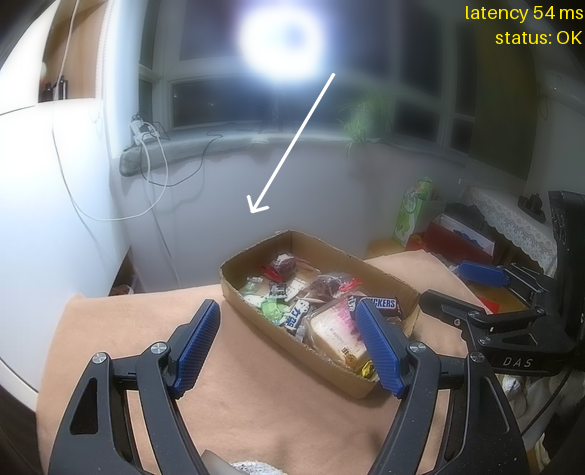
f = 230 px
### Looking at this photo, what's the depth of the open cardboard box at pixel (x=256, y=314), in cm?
25.9

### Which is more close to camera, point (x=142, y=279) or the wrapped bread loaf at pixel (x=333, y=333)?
wrapped bread loaf at pixel (x=333, y=333)

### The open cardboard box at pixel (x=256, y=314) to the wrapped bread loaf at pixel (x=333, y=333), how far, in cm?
9.4

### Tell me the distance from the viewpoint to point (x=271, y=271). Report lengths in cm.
36.3

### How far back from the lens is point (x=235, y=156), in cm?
63.2

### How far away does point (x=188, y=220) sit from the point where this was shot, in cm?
69.2

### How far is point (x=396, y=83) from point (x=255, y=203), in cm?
154.0

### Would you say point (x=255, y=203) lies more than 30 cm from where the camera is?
yes

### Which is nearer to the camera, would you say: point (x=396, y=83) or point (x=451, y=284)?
point (x=451, y=284)

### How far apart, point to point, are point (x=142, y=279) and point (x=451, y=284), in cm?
99.5

